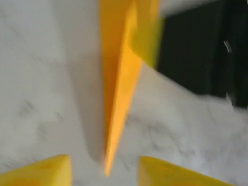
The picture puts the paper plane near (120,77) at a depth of 201mm.
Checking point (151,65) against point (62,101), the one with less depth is point (151,65).
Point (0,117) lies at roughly 145mm from the camera.
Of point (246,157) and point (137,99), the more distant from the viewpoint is point (246,157).
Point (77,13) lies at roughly 182mm from the camera.
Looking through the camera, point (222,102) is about 307mm away.
